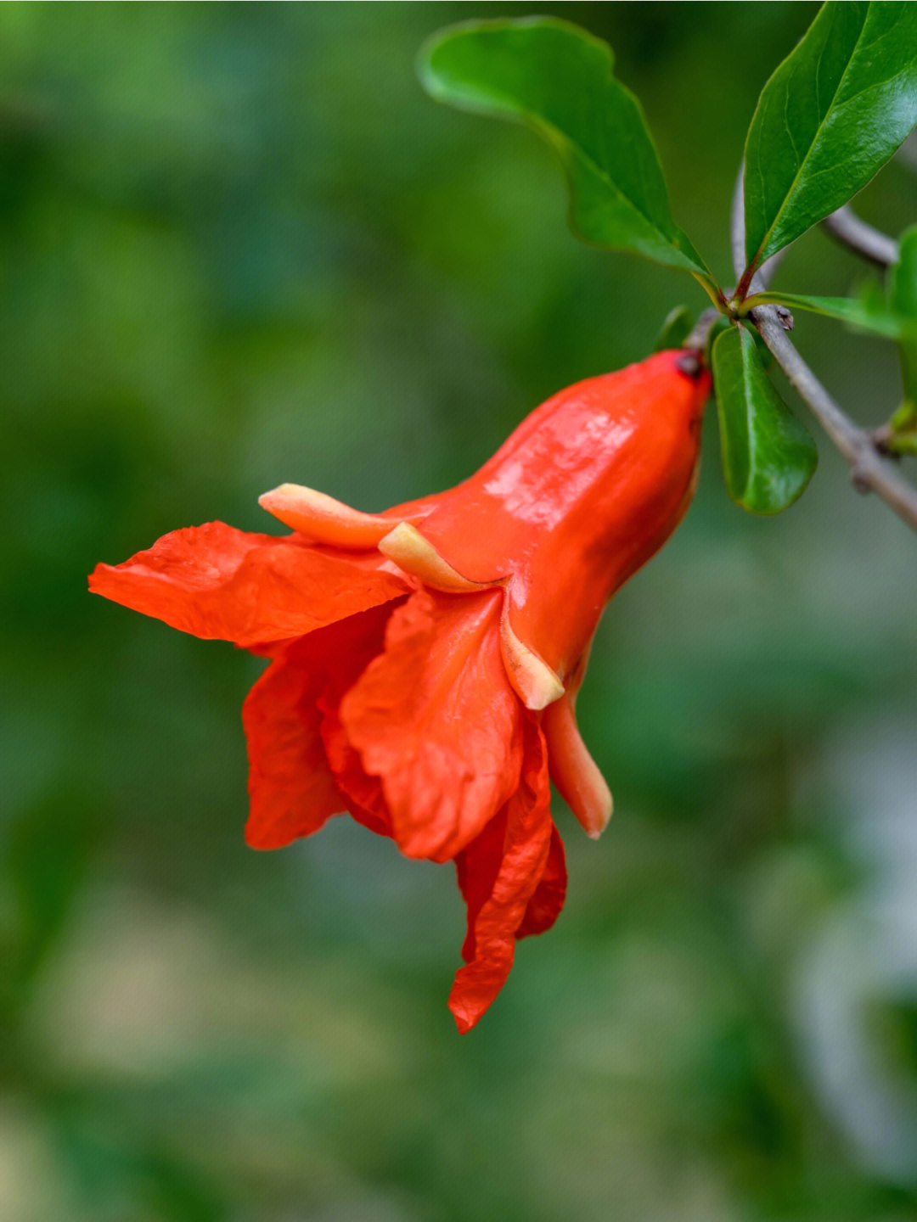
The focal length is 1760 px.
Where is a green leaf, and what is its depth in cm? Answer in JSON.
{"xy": [570, 124], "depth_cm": 12.6}
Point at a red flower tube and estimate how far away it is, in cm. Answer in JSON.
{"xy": [441, 646], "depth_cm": 14.3}
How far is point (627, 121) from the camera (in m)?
0.130
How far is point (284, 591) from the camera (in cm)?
14.2
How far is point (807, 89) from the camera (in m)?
0.135
